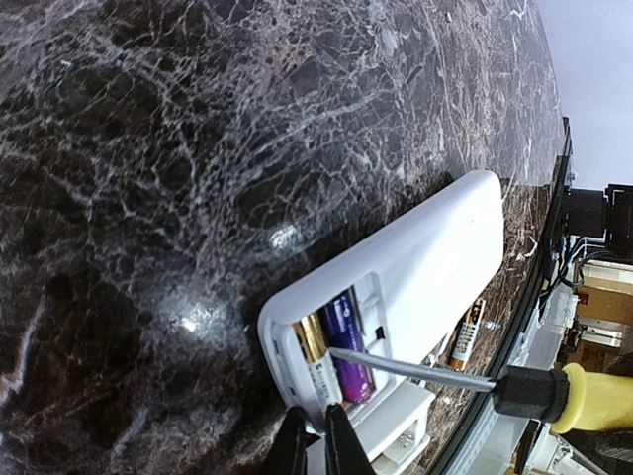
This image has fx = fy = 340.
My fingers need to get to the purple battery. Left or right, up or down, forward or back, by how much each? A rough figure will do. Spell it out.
Six millimetres to the right / thirty-one millimetres up / twelve millimetres forward.
